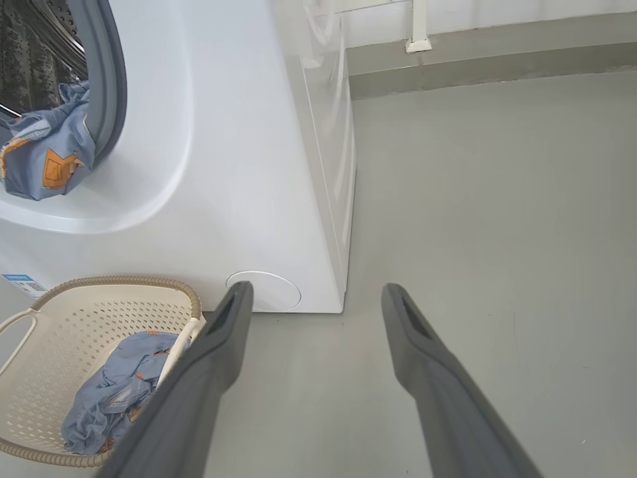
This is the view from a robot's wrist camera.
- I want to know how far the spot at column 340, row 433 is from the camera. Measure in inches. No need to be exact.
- 15 in.
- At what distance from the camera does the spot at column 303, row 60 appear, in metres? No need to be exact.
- 0.25 m.
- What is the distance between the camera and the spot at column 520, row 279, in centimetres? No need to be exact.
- 44 cm.
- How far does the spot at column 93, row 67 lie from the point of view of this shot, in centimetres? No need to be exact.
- 24 cm.
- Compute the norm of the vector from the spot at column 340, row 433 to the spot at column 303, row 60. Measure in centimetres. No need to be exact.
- 38 cm.
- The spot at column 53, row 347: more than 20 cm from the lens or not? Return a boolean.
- True
